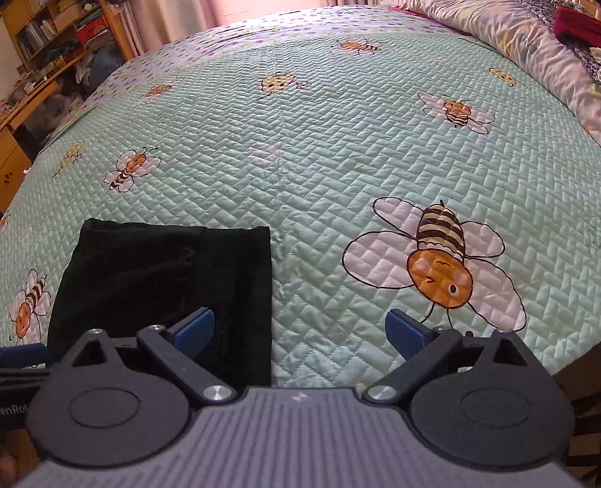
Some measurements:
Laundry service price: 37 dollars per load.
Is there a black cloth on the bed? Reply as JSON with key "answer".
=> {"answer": "yes"}
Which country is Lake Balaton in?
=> Hungary
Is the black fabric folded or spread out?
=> The black fabric is folded.
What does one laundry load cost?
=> One laundry load costs 37 dollars.
The bee-print quilt near (323, 158) vs the garment near (165, 278): is the first one nearer the camera? (yes/no)
=> No.
Less than 510 millimeters from the camera: is that where pixel (343, 348) is? (yes/no)
=> Yes.
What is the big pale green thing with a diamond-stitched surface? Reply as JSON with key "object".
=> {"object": "quilt"}
